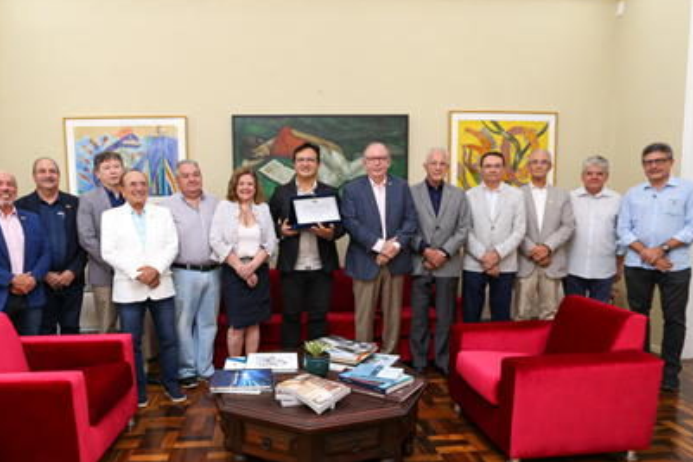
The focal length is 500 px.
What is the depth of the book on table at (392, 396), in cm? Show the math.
Opposite edges: (350, 389), (423, 384)
Real span ≈ 37.4 cm
Span in pixels = √((423 − 350)² + (389 − 384)²) = 73 px
Distance = focal length × real span / span in pixels = 500 × 37.4 / 73 = 256.2 cm
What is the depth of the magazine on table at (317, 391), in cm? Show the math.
Opposite edges: (276, 385), (340, 399)
Real span ≈ 32.5 cm
Span in pixels = √((340 − 276)² + (399 − 385)²) = 66 px
Distance = focal length × real span / span in pixels = 500 × 32.5 / 66 = 246.2 cm
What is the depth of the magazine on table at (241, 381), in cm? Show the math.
Opposite edges: (210, 382), (273, 381)
Real span ≈ 33.4 cm
Span in pixels = √((273 − 210)² + (382 − 381)²) = 63 px
Distance = focal length × real span / span in pixels = 500 × 33.4 / 63 = 265.1 cm
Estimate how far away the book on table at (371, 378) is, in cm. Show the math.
Opposite edges: (342, 372), (407, 384)
Real span ≈ 35.2 cm
Span in pixels = √((407 − 342)² + (384 − 372)²) = 66 px
Distance = focal length × real span / span in pixels = 500 × 35.2 / 66 = 266.7 cm
